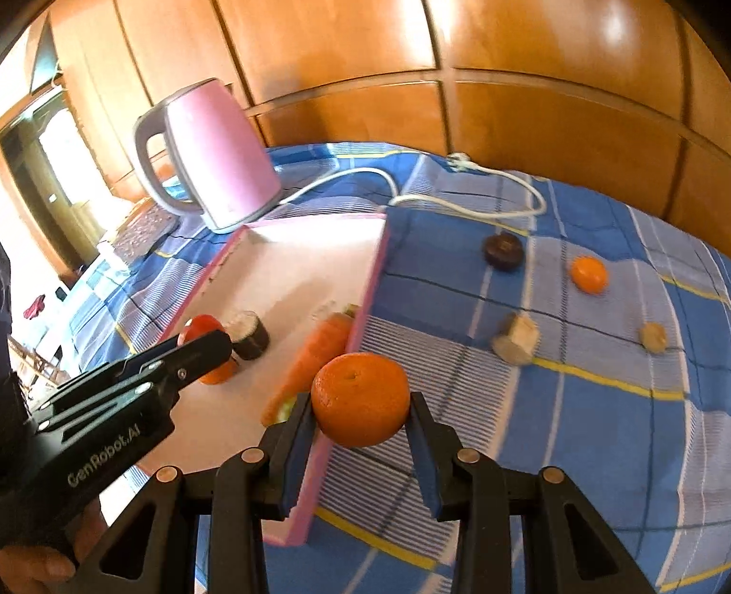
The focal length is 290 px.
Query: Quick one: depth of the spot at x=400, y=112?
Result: It's 39.6 cm away.
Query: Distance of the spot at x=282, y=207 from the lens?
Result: Looks like 40.6 cm.
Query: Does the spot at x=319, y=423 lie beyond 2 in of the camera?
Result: Yep
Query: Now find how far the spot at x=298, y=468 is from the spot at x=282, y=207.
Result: 39.0 cm
